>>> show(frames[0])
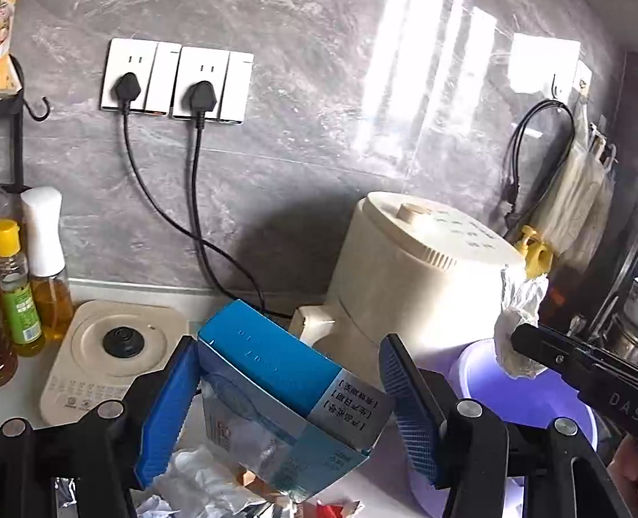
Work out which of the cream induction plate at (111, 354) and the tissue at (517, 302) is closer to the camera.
The tissue.
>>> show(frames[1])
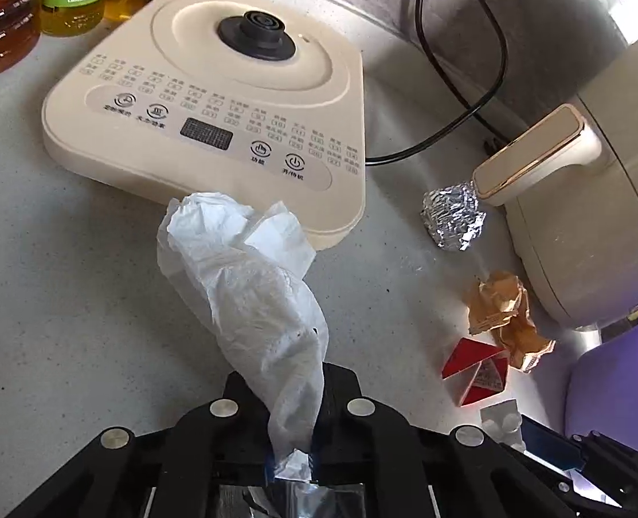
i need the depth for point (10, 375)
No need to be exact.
4 inches.
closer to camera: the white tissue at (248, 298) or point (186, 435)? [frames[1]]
Point (186, 435).
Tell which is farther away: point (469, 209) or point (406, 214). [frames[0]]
Point (469, 209).
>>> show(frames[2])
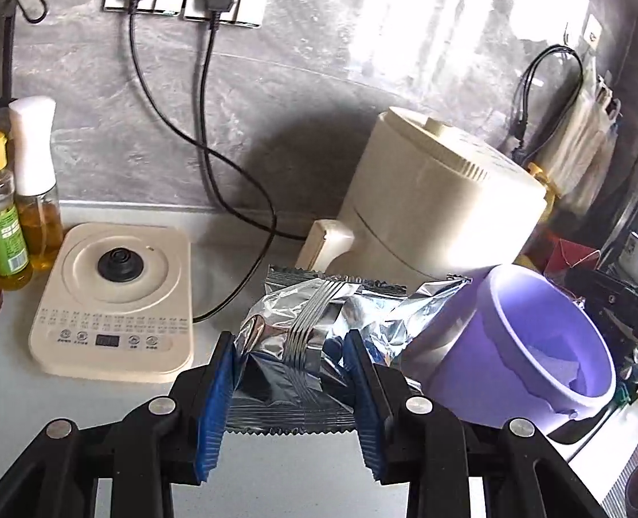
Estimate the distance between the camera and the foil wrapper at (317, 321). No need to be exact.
5 inches.
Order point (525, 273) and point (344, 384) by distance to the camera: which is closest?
Point (344, 384).
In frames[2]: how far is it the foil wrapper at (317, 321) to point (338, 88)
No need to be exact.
15 inches.
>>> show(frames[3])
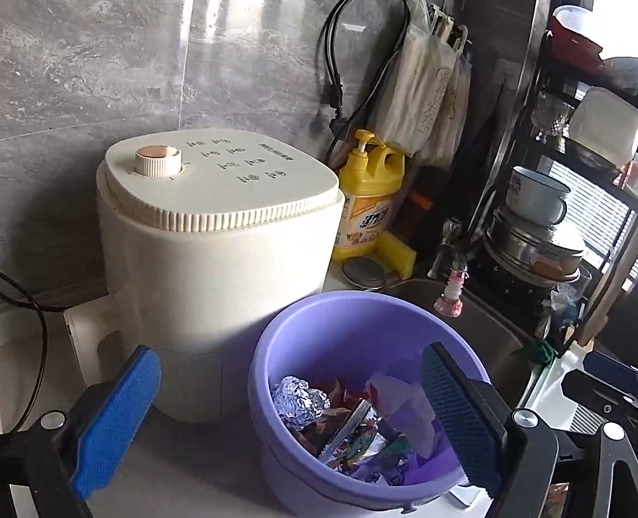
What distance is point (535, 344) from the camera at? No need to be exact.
22 inches.
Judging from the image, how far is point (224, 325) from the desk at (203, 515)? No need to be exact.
8 inches.
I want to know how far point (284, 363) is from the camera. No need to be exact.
11 inches.
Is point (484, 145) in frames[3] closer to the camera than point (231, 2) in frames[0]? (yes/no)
No.
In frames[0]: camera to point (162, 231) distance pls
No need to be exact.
17 inches.
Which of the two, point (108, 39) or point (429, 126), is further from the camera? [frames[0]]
Point (429, 126).
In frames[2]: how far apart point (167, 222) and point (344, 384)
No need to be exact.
16 inches.
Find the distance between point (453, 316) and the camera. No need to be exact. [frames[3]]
22 inches.
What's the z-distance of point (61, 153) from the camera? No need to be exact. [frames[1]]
5 inches.
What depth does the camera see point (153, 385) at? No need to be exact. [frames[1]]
5 inches.
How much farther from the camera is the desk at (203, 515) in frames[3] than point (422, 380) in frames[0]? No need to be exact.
6 inches.
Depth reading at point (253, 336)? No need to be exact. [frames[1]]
4 inches.
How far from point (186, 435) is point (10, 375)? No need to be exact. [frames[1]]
4 inches.
